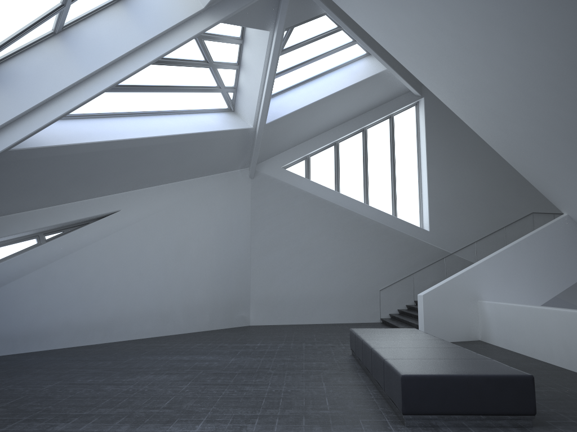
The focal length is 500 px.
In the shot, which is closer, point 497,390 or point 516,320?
point 497,390

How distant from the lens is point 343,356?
10.9 metres

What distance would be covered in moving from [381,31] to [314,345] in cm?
827

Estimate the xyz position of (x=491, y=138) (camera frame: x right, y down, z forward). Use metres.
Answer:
(5.83, -2.23, 14.39)

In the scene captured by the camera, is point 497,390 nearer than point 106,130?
Yes

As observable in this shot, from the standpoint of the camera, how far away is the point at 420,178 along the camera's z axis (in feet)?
71.3

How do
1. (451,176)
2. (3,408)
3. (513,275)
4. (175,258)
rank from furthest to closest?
(451,176) > (175,258) > (513,275) > (3,408)

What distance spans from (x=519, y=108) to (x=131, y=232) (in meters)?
10.5

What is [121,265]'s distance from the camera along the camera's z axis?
13976 mm

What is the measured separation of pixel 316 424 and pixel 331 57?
50.9 ft

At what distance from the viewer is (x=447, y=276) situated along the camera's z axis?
68.6 feet

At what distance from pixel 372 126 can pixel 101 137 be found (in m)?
12.4

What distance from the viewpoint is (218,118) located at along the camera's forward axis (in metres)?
16.7

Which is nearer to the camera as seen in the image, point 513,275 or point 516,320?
point 516,320

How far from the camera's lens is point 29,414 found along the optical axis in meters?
6.13

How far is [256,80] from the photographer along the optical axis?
16.1 metres

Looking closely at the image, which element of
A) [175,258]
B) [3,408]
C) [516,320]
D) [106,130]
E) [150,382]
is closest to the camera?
[3,408]

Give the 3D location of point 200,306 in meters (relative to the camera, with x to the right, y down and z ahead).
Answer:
(-2.89, 2.98, 16.48)

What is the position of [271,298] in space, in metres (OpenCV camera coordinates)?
(-0.63, 3.15, 18.92)

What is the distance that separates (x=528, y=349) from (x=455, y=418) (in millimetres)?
6243

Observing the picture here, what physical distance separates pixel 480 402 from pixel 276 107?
1431 cm

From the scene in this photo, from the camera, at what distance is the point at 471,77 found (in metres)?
11.4

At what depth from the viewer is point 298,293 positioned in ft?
63.0
